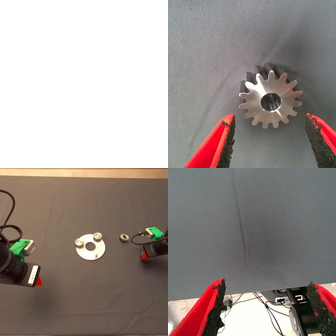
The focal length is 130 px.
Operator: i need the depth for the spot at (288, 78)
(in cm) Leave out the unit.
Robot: 12.3
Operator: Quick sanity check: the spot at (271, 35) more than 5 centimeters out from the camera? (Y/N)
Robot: Y
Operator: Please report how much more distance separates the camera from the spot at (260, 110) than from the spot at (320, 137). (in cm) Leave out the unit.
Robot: 2.7
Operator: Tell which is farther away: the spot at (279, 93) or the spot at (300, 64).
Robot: spot at (300, 64)
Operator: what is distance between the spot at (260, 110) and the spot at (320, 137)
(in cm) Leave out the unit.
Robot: 4.3
